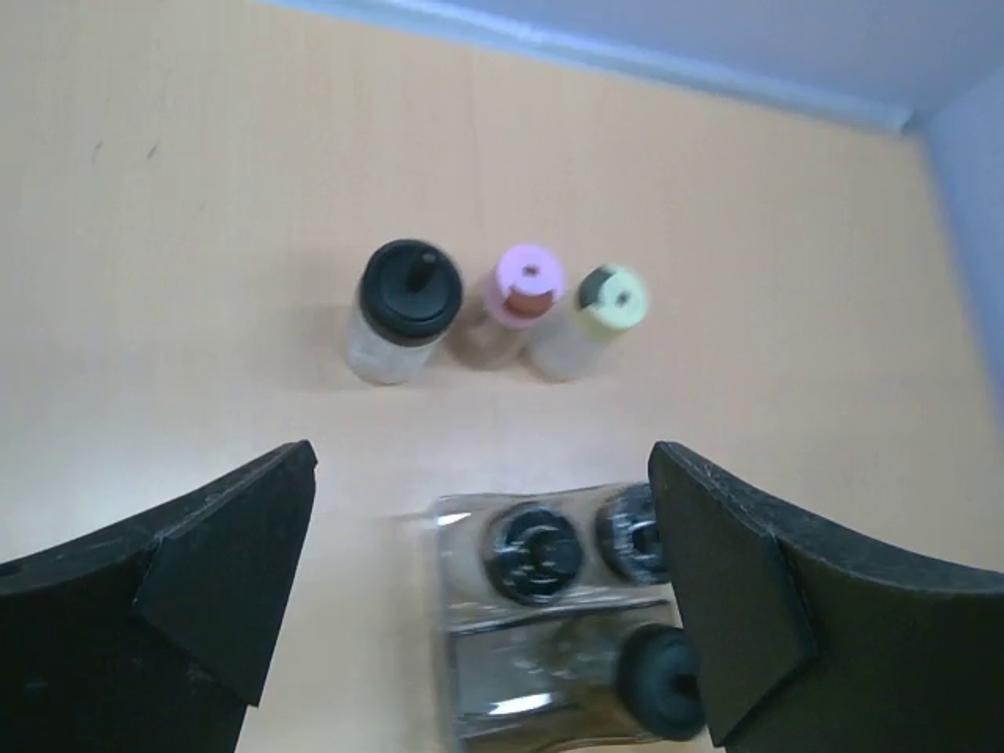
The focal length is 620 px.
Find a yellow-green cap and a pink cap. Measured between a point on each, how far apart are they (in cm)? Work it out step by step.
Yellow-green cap: at (612, 298), depth ≈ 40.9 cm
Pink cap: at (524, 286), depth ≈ 39.0 cm
Difference across the image ≈ 5.9 cm
Depth difference = 40.9 - 39.0 = 1.9 cm
Distance = √(difference across the image² + depth difference²) = √(5.9² + 1.9²) = 6.2 cm
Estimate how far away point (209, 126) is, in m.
0.464
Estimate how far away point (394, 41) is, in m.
0.540
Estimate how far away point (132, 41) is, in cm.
46.2
